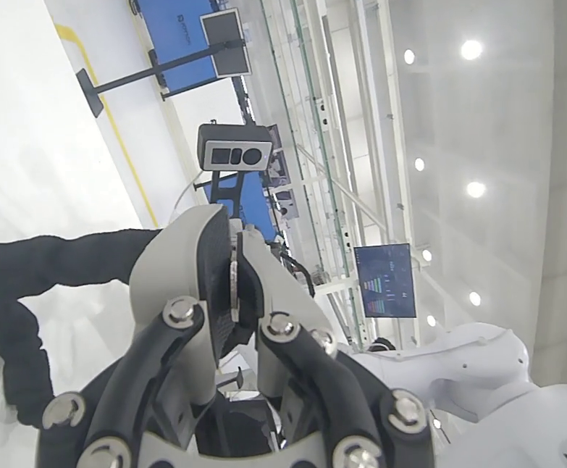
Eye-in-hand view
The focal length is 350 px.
Input: Need the closer of the spot at <48, 324> and the key near <235, 287> to the camera.
[a] the spot at <48, 324>
[b] the key near <235, 287>
Output: b
Input: Any idea how far the spot at <328, 114> is from the spot at <174, 298>?
[a] 9.5 meters
[b] 6.0 meters
Output: b
Input: What is the distance between the camera and the spot at <174, 298> in m?
Output: 0.1 meters
Input: Say the depth of the spot at <470, 73>.
[a] 2.5 meters
[b] 4.5 meters
[c] 0.8 meters
[d] 1.4 meters
Output: b
